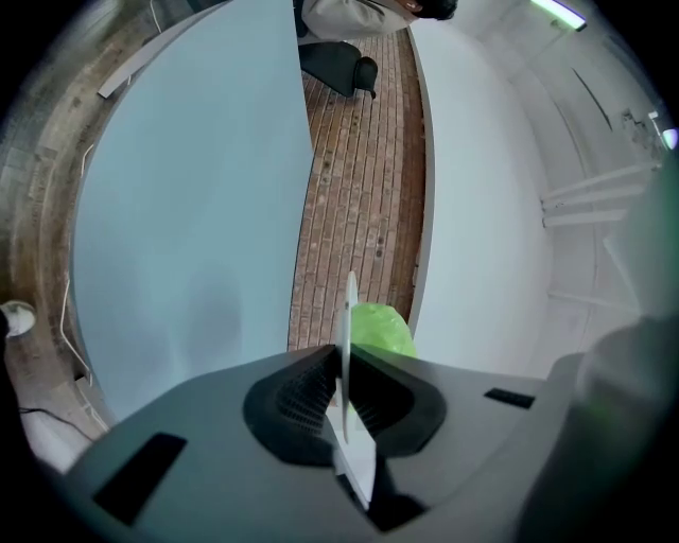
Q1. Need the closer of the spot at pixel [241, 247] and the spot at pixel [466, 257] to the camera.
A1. the spot at pixel [241, 247]

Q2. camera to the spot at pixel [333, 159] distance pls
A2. 776mm

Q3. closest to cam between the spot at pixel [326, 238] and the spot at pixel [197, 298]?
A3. the spot at pixel [197, 298]

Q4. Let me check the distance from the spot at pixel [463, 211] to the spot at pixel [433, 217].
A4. 214mm

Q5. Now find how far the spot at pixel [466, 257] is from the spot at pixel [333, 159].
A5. 897mm

